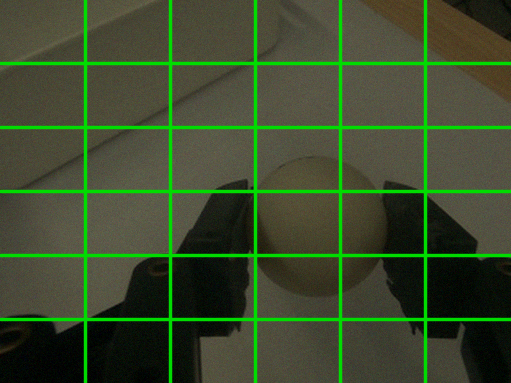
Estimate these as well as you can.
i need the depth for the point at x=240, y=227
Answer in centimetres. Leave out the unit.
8.7

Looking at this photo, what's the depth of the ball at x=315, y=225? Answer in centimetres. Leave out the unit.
8.2

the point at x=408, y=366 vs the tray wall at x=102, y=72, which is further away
tray wall at x=102, y=72

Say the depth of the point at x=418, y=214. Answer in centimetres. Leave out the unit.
7.8

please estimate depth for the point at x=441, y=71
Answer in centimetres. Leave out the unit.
30.7

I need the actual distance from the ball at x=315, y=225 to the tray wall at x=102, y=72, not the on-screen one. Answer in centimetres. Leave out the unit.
21.2

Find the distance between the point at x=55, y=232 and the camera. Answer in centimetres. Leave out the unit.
25.7

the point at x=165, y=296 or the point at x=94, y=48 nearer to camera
point at x=165, y=296

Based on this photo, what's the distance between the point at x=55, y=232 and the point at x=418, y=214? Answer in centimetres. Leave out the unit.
25.5

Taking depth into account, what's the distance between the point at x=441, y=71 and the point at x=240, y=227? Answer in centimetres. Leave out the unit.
30.6

